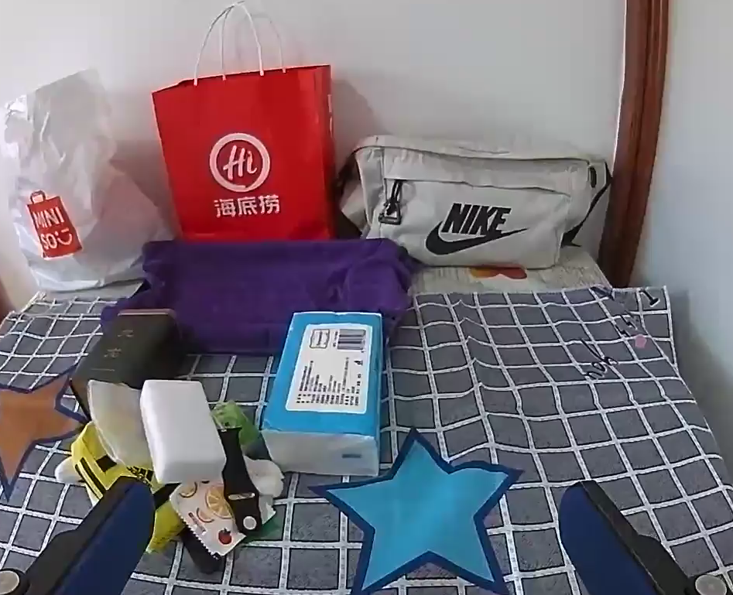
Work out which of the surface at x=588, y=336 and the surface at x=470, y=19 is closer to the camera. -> Between the surface at x=470, y=19 and the surface at x=588, y=336, the nearer to the camera turns out to be the surface at x=588, y=336.
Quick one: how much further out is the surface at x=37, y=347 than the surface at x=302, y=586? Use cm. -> Measured from the camera, the surface at x=37, y=347 sits behind the surface at x=302, y=586 by 24 centimeters.
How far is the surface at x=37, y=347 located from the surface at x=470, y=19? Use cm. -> The direct distance between the surface at x=37, y=347 and the surface at x=470, y=19 works out to 78 centimeters.
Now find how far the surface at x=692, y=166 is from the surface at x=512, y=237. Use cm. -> In the real scene, the surface at x=512, y=237 and the surface at x=692, y=166 are separated by 31 centimeters, point to point.
